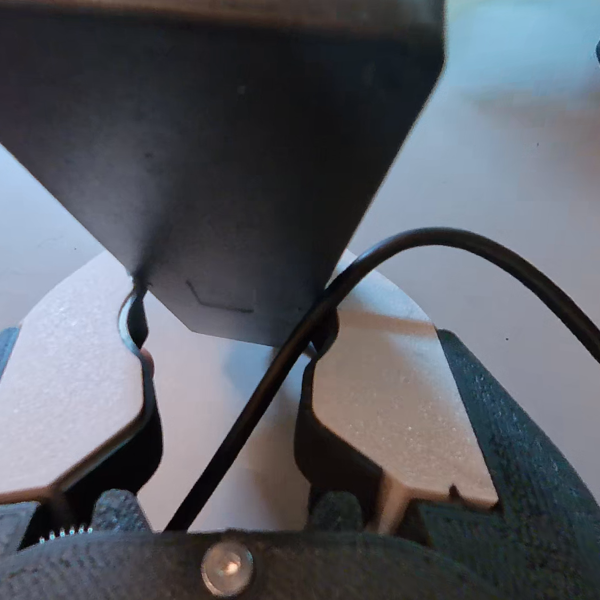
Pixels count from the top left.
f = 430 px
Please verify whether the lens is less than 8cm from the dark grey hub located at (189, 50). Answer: yep
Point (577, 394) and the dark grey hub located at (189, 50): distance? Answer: 21.1cm
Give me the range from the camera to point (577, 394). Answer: 20.0cm
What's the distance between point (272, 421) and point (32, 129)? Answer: 16.6cm
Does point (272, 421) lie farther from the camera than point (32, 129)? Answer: yep
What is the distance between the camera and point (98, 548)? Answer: 5.0cm
